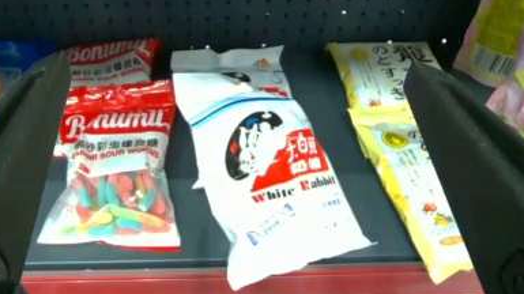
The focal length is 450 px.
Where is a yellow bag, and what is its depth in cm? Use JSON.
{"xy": [388, 134], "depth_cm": 47.6}
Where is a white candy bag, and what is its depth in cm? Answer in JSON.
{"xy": [282, 213], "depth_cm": 39.2}
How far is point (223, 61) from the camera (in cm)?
55.2
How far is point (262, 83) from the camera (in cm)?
52.2
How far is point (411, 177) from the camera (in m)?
0.439
